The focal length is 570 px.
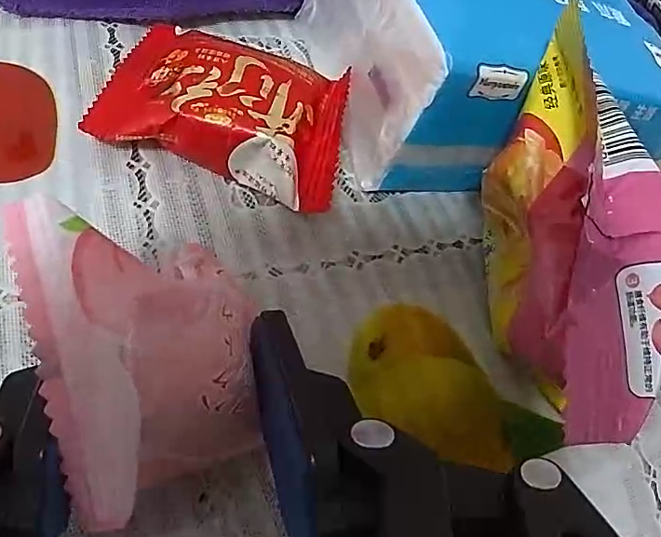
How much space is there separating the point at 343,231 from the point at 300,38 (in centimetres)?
8.9

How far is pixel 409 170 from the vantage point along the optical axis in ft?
0.560

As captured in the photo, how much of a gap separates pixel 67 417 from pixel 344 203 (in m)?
0.112

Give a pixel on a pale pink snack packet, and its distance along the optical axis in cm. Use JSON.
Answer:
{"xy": [128, 345], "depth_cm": 8.9}

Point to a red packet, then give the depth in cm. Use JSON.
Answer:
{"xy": [221, 113], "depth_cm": 14.5}

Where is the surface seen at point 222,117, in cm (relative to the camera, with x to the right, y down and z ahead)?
(-2.8, -4.0, 14.5)

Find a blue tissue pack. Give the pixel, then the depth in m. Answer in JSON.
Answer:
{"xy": [509, 57], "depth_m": 0.145}

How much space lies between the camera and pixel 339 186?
6.88 inches

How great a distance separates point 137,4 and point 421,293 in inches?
5.34

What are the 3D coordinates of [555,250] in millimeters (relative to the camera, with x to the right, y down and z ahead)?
(51, -2, 122)

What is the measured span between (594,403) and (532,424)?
0.056 meters

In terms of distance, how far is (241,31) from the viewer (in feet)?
0.655

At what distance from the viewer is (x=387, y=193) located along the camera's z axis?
7.08 inches

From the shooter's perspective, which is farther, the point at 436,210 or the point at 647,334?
the point at 436,210

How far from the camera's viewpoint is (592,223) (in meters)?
0.112

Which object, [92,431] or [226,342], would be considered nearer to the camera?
[92,431]

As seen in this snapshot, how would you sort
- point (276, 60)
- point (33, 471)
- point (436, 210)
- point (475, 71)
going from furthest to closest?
point (436, 210)
point (276, 60)
point (475, 71)
point (33, 471)

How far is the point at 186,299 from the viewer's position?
0.334 feet

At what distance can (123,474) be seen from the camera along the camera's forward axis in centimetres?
8.2

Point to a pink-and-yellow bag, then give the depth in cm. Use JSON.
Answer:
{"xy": [593, 280], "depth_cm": 11.1}

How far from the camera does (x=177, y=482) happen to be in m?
0.110
